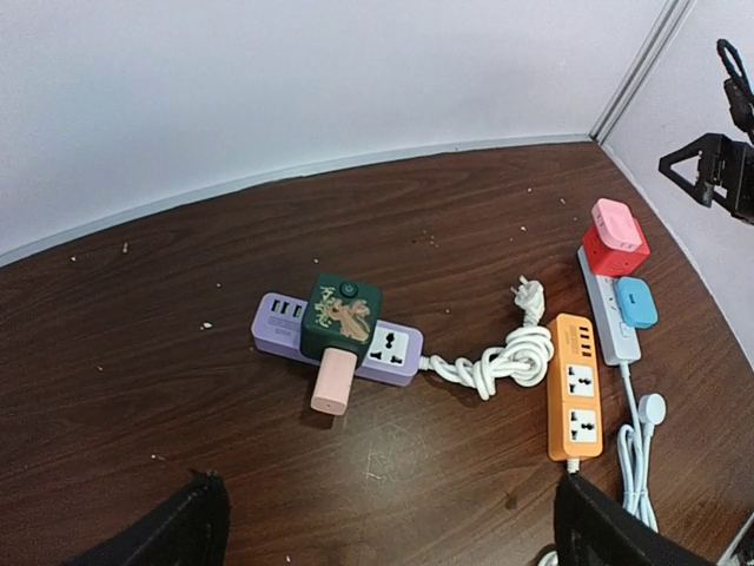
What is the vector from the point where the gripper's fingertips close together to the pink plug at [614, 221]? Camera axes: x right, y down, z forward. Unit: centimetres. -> (26.6, -13.9, 31.5)
